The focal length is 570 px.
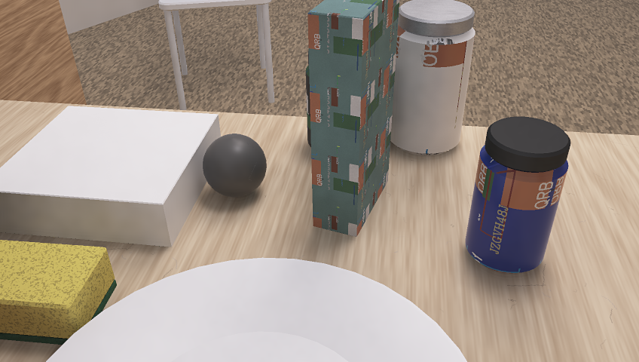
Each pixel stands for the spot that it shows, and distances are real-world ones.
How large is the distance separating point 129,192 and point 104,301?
8.8cm

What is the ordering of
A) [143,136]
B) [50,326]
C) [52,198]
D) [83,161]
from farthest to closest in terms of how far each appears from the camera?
1. [143,136]
2. [83,161]
3. [52,198]
4. [50,326]

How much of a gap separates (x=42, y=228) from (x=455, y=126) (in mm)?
384

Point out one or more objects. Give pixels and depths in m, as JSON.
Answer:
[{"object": "ball", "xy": [234, 165], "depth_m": 0.487}, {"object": "jar", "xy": [431, 75], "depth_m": 0.523}, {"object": "box", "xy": [350, 108], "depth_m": 0.410}]

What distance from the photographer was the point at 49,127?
0.546 meters

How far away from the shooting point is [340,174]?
0.445 meters

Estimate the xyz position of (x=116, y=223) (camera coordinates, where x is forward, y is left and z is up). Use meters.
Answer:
(0.460, 0.163, -0.034)

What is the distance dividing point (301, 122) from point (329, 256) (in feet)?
0.735

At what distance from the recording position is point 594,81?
2.650m

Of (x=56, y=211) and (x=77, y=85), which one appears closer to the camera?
(x=56, y=211)

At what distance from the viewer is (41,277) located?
0.385 m

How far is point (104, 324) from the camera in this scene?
0.377 metres

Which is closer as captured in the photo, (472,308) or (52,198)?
(472,308)

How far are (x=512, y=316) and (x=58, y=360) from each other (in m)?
0.299

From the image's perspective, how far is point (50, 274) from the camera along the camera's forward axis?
38.7cm

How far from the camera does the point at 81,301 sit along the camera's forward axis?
380 millimetres

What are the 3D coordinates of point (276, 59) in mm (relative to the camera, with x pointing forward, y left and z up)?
(2916, 216, 617)

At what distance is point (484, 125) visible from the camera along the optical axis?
231.7cm
